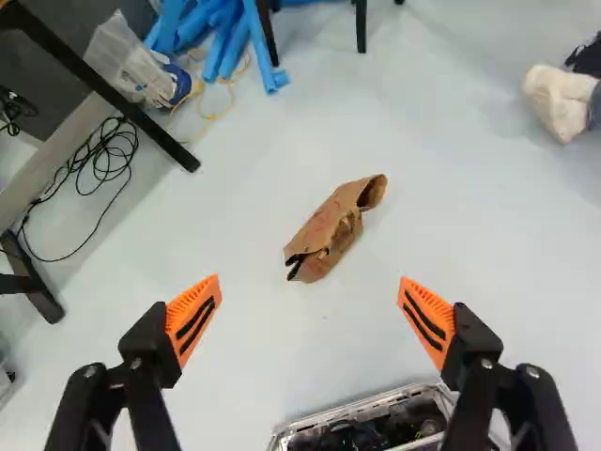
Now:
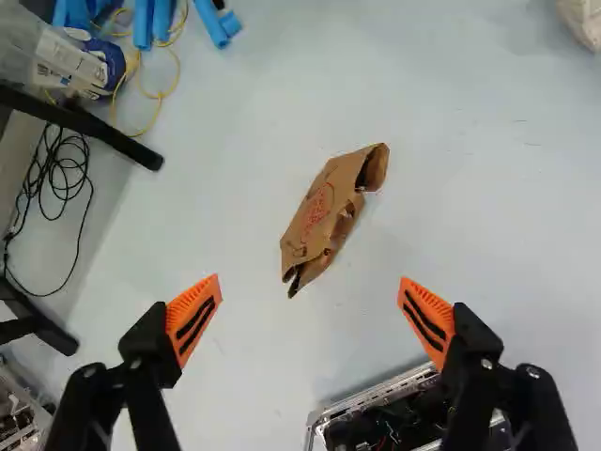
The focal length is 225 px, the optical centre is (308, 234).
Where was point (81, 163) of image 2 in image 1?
[127, 153]
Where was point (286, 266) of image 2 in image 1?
[290, 255]
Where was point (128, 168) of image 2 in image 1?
[167, 166]
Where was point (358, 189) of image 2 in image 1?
[359, 207]
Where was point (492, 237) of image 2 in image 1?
[469, 279]
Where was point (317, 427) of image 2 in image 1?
[282, 439]
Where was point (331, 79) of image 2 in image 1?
[350, 131]
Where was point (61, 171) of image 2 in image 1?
[107, 156]
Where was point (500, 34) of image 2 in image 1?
[487, 121]
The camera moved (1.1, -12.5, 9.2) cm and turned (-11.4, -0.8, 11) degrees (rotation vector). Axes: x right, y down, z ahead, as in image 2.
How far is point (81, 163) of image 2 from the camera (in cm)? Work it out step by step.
Same point in image 1: (127, 153)
Lens distortion: too large to triangulate
Depth ~ 93.5 cm
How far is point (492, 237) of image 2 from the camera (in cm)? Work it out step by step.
Same point in image 1: (469, 279)
Lens distortion: small
With the camera's turn undone = (469, 279) rotated by (11.4, 0.8, -11) degrees = (474, 202)
Parallax in y = 202 - 237 = -35 px
Pixels from centre = 202 - 234 = -32 px
Depth = (focal length * move down - pixels from centre * move ahead) / parallax = (225 * (-12.5) - (-32) * 9.2) / (-35) = (-2812.5 - (-294.4)) / (-35) = -2518.1 / (-35) = 71.9 cm
